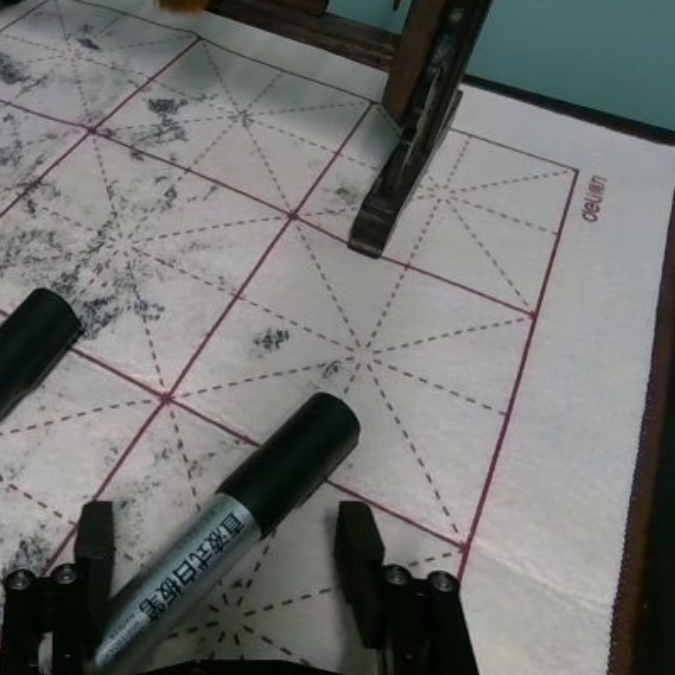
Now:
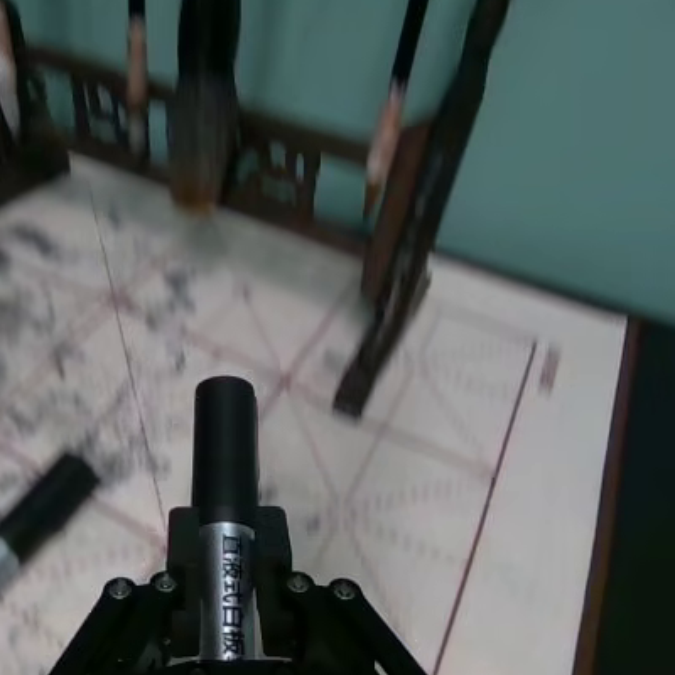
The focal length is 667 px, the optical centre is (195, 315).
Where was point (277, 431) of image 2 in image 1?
[286, 270]
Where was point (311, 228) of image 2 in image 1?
[325, 29]
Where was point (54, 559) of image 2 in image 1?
[32, 414]
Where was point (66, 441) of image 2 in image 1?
[41, 285]
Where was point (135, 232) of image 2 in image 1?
[113, 51]
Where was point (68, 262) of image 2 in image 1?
[35, 88]
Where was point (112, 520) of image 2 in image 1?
[97, 368]
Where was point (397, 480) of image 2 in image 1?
[425, 321]
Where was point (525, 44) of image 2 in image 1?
out of view
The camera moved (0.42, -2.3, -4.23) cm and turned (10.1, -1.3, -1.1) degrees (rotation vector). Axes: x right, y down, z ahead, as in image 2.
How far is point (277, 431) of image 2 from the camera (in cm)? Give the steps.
In image 1: (286, 270)
Lens distortion: small
Without the rotation = (286, 270) rotated by (-10.1, 1.3, 1.1) degrees = (302, 390)
Shift in y = 390 - 431 = -41 px
Pixels from centre = 390 - 315 = 75 px
Depth = (focal length * move down - pixels from centre * move ahead) / shift = (667 * (-2.3) - 75 * (-4.23)) / (-41) = (-1534.1 - (-317.25)) / (-41) = -1216.85 / (-41) = 29.7 cm
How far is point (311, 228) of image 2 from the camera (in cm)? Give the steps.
In image 1: (325, 29)
Lens distortion: small
Without the rotation = (325, 29) rotated by (-10.1, 1.3, 1.1) degrees = (337, 161)
Shift in y = 161 - 228 = -67 px
Pixels from centre = 161 - 315 = -154 px
Depth = (focal length * move down - pixels from centre * move ahead) / shift = (667 * (-2.3) - (-154) * (-4.23)) / (-67) = (-1534.1 - 651.42) / (-67) = -2185.52 / (-67) = 32.6 cm
